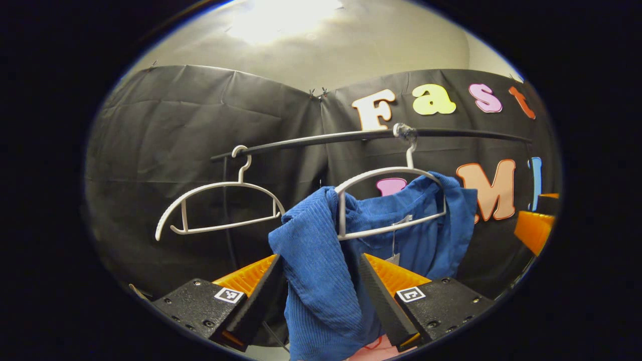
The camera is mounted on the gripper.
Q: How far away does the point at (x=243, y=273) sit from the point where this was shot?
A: Around 9.2cm.
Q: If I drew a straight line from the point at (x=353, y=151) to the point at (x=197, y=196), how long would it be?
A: Around 74.9cm.
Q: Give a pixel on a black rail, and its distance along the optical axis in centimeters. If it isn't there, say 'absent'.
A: (x=326, y=139), 25.8cm
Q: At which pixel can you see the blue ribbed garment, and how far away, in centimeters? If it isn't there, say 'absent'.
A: (x=316, y=286), 11.9cm
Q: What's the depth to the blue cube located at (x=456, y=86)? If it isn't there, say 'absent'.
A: absent
